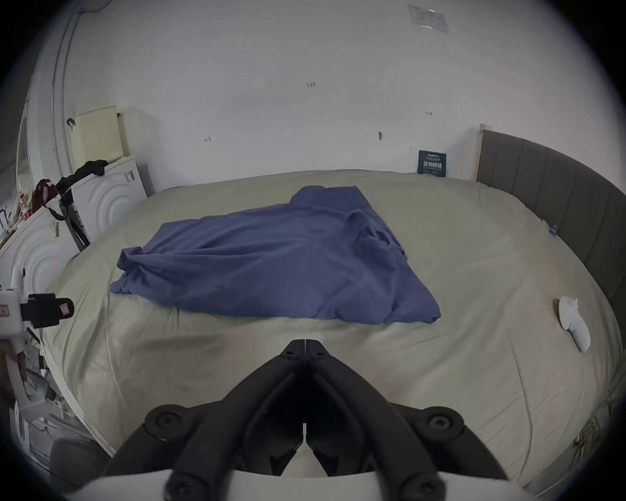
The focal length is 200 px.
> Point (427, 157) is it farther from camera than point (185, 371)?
Yes
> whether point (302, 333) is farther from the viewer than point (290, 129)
No
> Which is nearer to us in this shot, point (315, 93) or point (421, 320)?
Point (421, 320) is in front.
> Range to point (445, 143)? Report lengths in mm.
The depth is 826 mm.
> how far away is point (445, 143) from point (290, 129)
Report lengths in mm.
That's roughly 846 mm.
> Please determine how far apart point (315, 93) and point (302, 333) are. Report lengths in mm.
I get 1049 mm.
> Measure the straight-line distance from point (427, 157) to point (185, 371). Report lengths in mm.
Around 1253 mm.
